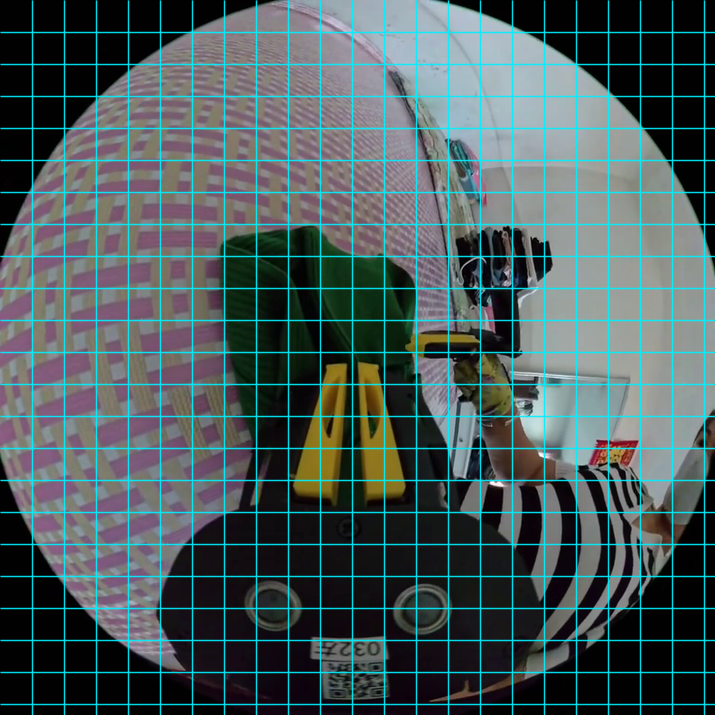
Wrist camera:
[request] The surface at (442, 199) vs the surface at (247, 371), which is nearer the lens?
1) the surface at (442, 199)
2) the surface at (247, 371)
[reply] 2
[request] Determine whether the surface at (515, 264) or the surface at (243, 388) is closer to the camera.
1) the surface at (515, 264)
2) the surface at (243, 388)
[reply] 2
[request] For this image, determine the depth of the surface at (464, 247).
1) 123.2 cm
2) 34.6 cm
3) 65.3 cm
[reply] 3
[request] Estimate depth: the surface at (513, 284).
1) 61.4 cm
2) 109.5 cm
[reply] 1
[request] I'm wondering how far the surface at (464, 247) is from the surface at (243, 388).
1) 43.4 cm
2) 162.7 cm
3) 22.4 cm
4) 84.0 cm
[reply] 4
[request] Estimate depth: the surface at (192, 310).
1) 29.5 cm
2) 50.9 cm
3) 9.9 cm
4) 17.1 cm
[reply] 3
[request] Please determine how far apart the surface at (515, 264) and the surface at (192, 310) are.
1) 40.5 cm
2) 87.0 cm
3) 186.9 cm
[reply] 2
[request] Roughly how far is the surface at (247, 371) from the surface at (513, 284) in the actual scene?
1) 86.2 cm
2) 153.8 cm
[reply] 1
